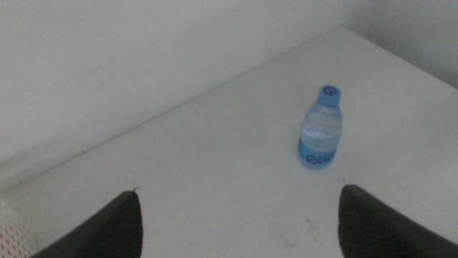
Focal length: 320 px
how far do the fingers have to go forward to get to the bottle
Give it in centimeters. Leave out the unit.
35.5
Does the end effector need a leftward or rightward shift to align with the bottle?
right
